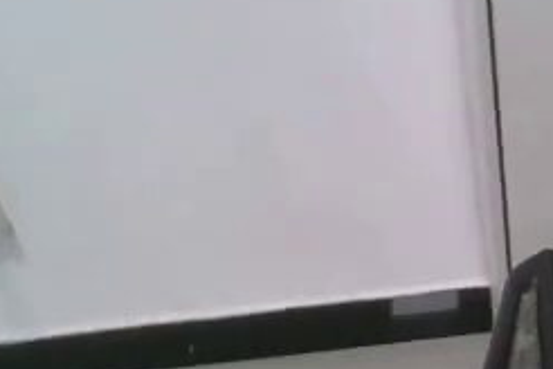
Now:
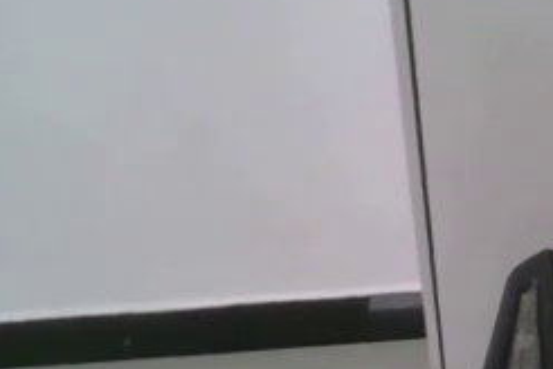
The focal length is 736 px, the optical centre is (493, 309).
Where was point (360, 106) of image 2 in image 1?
[416, 108]
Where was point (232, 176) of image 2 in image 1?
[293, 181]
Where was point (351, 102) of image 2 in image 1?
[408, 104]
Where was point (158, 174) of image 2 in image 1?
[222, 183]
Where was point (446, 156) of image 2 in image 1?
[522, 149]
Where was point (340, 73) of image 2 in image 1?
[396, 76]
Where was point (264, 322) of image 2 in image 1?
[325, 323]
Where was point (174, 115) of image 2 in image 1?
[237, 125]
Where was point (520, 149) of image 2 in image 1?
out of view
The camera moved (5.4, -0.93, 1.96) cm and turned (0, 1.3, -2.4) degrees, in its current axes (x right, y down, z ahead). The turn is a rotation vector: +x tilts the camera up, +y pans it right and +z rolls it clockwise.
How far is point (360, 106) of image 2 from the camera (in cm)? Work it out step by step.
Same point in image 1: (416, 108)
Lens distortion: small
Without the rotation = (416, 108) rotated by (0, -1.3, 2.4) degrees = (408, 104)
Parallax in x = 408 - 360 = 48 px
Pixels from centre = 408 - 493 = -85 px
Depth = (focal length · move right - pixels from centre · move ahead) / parallax = (736 · 5.4 - (-85) · 1.96) / 48 = (3974.4 - (-166.6)) / 48 = 4141 / 48 = 86.3 cm
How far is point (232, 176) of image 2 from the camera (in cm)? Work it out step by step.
Same point in image 1: (293, 181)
Lens distortion: small
Without the rotation = (293, 181) rotated by (0, -1.3, 2.4) degrees = (281, 172)
Parallax in x = 281 - 232 = 49 px
Pixels from centre = 281 - 493 = -212 px
Depth = (focal length · move right - pixels from centre · move ahead) / parallax = (736 · 5.4 - (-212) · 1.96) / 49 = (3974.4 - (-415.52)) / 49 = 4389.92 / 49 = 89.6 cm
